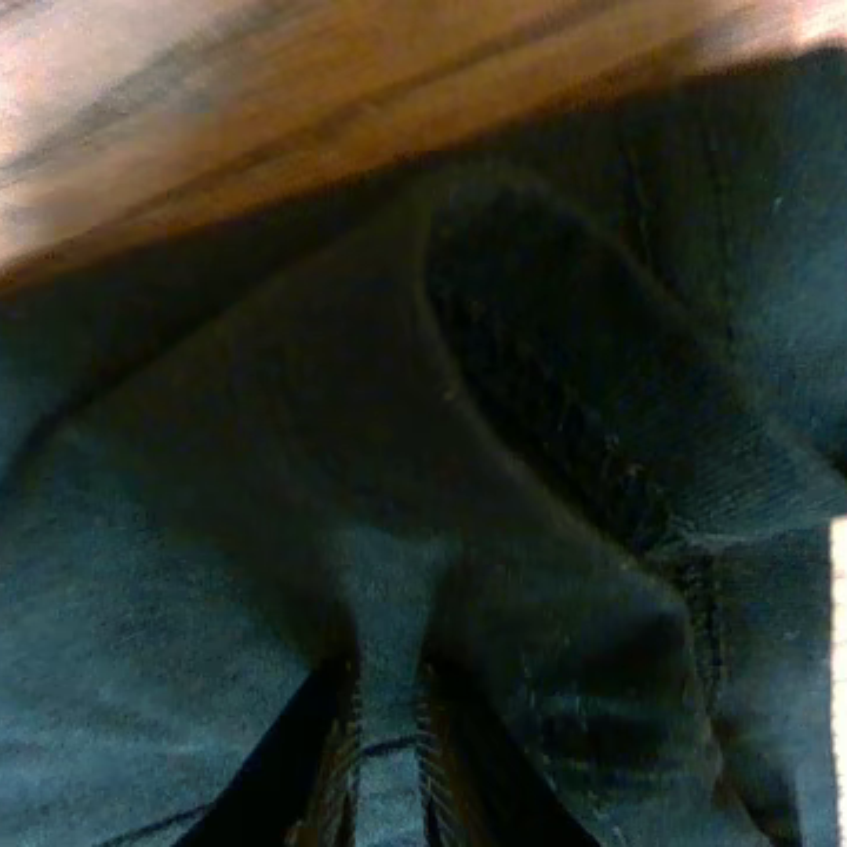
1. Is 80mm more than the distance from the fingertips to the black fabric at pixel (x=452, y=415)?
Yes.
